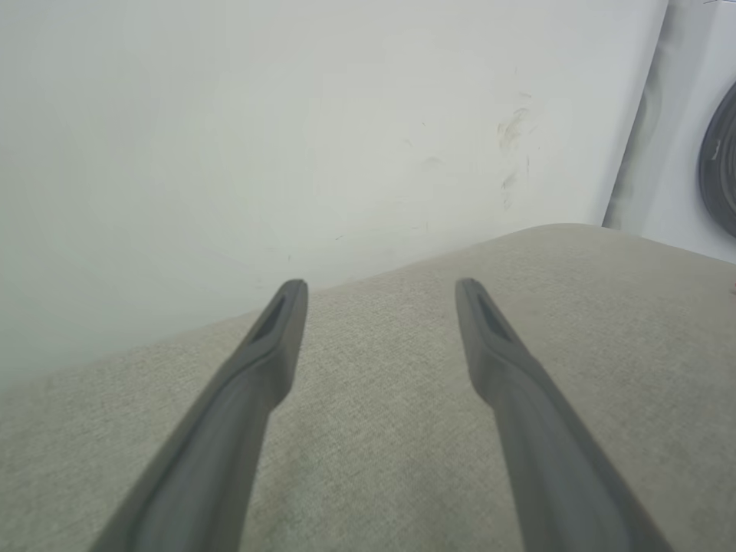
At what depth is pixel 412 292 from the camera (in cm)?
31.4

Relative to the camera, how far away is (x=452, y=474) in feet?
0.518

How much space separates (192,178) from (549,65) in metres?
0.598

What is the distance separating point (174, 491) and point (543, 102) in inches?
29.51

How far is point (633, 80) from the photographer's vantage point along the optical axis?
74.7 centimetres

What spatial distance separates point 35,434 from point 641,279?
44.7 cm

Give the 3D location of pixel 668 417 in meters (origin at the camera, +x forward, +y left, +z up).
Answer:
(0.183, -0.155, -0.074)

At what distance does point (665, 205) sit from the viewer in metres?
0.797

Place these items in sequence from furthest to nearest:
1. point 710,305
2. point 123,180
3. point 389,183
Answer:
point 389,183, point 123,180, point 710,305

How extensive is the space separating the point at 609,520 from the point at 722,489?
16.5 cm

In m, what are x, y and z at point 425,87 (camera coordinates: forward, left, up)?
(0.493, -0.077, 0.255)

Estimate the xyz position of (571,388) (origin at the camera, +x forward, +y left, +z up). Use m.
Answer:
(0.203, -0.113, -0.062)

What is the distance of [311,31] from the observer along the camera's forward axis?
387mm

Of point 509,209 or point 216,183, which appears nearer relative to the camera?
point 216,183

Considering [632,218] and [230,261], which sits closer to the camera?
[230,261]

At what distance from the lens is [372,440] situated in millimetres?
176

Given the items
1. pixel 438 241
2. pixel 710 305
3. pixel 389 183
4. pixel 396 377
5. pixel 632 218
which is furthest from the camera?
pixel 632 218

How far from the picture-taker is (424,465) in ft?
0.532

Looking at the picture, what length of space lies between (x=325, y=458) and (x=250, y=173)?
12.67 inches

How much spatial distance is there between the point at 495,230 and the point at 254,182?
18.20 inches

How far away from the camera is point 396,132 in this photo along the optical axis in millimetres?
494

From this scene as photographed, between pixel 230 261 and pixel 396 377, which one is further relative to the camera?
pixel 230 261

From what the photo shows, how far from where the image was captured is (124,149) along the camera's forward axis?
335mm
